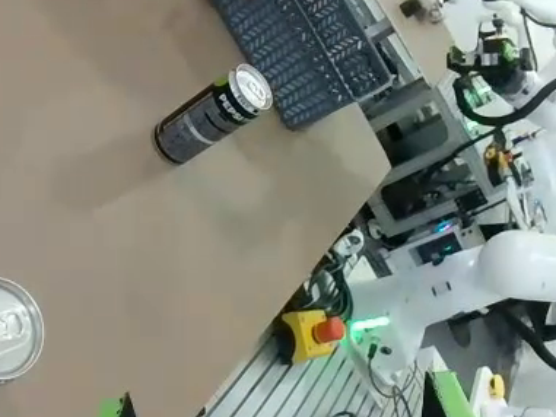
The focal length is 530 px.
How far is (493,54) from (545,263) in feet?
1.18

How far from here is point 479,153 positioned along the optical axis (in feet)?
8.20

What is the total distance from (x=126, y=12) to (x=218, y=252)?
0.34 metres

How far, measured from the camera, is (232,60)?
0.80 meters

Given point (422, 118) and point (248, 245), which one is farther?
point (422, 118)

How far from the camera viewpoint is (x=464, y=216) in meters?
2.80

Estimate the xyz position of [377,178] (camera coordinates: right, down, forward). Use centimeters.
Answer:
(19.8, -6.1, 104.1)

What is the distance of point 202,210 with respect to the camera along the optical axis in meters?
0.61

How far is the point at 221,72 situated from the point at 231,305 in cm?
35.7

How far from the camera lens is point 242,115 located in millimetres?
536

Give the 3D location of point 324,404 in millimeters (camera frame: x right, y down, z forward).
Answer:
(82, 339, 868)

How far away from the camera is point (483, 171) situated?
2547 millimetres

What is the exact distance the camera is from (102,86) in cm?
56.4

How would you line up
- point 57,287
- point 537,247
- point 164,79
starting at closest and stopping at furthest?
1. point 57,287
2. point 164,79
3. point 537,247

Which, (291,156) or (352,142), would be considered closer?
(291,156)

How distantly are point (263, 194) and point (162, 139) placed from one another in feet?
0.61

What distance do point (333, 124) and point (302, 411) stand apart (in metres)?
0.52

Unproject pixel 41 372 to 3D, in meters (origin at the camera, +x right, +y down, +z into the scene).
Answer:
(-0.194, 0.132, 0.387)

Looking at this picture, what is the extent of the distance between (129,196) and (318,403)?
524 mm

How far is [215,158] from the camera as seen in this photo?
26.47 inches

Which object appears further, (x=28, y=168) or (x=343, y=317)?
(x=343, y=317)

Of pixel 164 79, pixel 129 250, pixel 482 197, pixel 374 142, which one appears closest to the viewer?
pixel 129 250

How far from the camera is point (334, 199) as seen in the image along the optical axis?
875 millimetres
